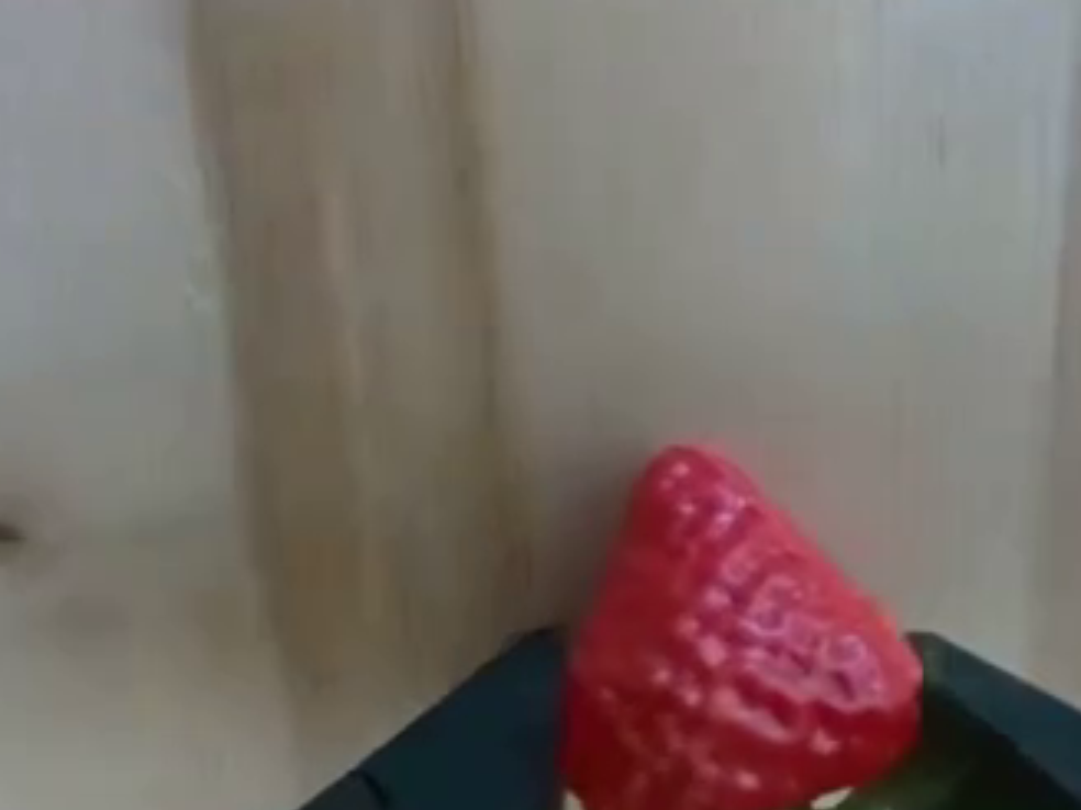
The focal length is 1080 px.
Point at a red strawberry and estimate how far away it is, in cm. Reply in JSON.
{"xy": [743, 709], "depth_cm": 8.5}
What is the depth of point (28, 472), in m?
0.092
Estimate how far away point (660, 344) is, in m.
0.100
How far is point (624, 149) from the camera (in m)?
0.095
